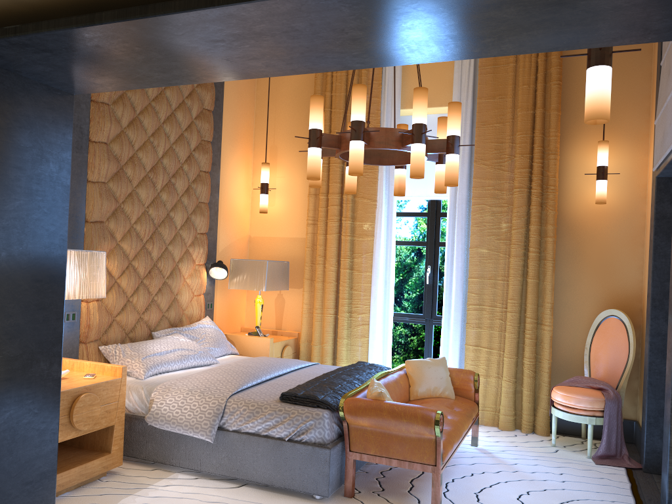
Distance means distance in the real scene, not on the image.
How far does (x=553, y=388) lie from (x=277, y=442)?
249cm

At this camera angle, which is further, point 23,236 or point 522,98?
point 522,98

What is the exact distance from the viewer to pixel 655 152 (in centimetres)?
423

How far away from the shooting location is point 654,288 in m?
4.25

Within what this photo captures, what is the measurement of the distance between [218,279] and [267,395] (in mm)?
2126

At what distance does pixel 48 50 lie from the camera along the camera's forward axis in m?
2.03

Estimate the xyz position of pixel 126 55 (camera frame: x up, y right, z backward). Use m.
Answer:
(0.73, -0.74, -2.05)

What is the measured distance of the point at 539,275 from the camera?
204 inches

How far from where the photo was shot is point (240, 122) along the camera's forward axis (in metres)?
6.20

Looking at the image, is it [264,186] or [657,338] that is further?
[264,186]

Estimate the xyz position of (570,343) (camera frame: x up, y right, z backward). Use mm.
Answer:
(-708, 2095, -5197)

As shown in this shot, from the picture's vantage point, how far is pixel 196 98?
5305 millimetres

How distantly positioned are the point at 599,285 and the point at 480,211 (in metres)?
1.22

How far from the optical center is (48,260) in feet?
8.19

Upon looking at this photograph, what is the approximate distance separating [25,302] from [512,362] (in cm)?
403

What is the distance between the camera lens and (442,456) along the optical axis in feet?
11.0

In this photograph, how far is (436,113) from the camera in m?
5.92

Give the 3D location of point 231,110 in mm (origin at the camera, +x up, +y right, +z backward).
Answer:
(1590, -1083, -6020)

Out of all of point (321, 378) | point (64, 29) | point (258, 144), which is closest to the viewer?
point (64, 29)

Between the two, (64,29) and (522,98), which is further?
(522,98)

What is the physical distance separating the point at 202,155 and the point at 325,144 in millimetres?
2068

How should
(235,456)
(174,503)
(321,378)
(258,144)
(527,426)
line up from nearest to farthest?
(174,503) → (235,456) → (321,378) → (527,426) → (258,144)

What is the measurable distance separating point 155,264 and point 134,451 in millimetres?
1619
